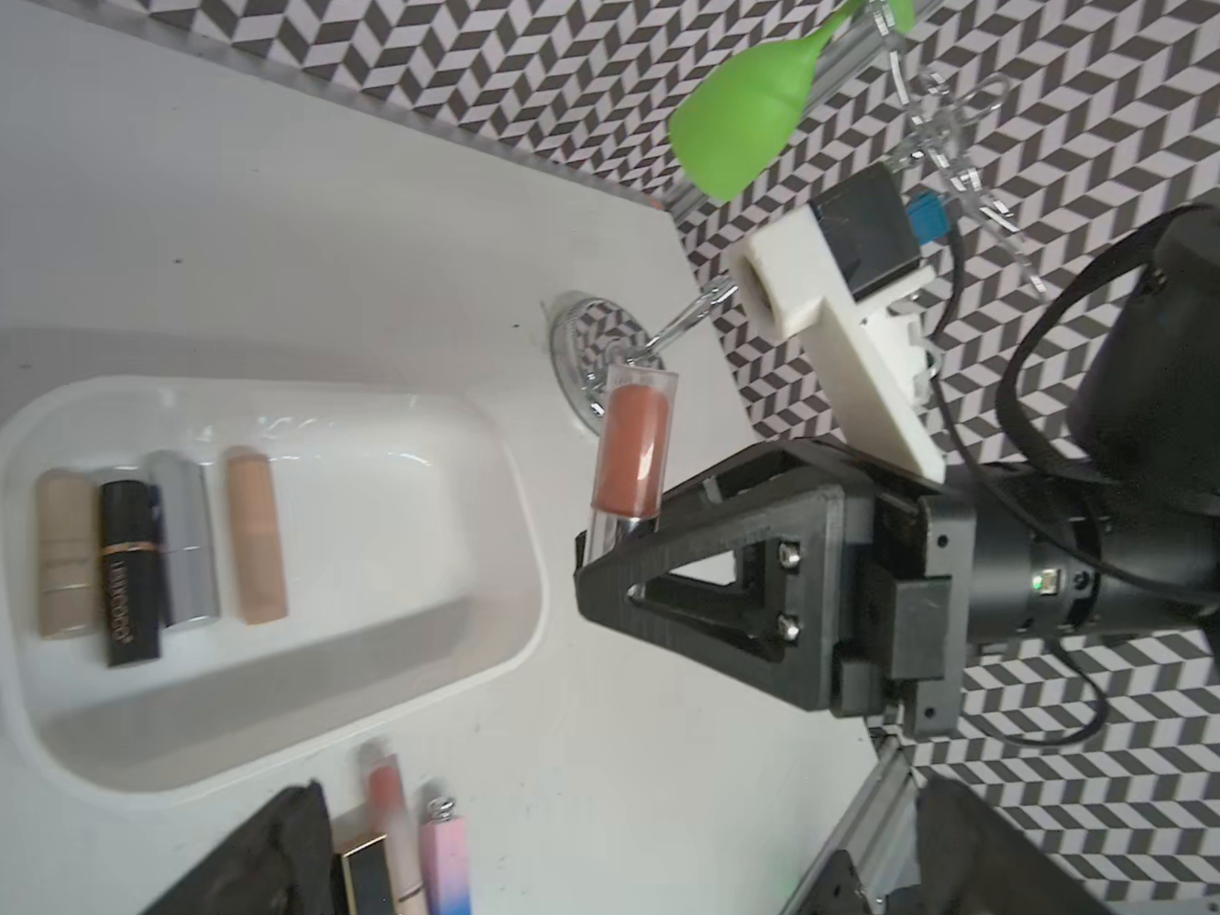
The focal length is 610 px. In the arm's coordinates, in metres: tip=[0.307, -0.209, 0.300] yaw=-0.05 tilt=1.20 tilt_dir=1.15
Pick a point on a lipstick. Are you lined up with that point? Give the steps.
Lipstick: at (631, 446)
Where the gripper would land if lowered straight down: (152, 853)
Gap right in the picture ~ 0.041 m
Gap up in the picture ~ 0.093 m
Picture right, in the arm's axes = (cos(yaw), sin(yaw)) = (cos(-0.05), sin(-0.05)) = (0.999, -0.050)
Picture up, in the arm's axes = (-sin(yaw), cos(yaw)) = (0.050, 0.999)
Move = gap right * picture right + gap up * picture up = 0.041 * (0.999, -0.050) + 0.093 * (0.050, 0.999) = (0.046, 0.091) m
Goal = tip + move = (0.307, -0.209) + (0.046, 0.091) = (0.353, -0.118) m
Distance to move = sqrt(0.046**2 + 0.091**2) = 0.102 m
Lined up (within 0.02 m)? 0.102 >= 0.02, so no
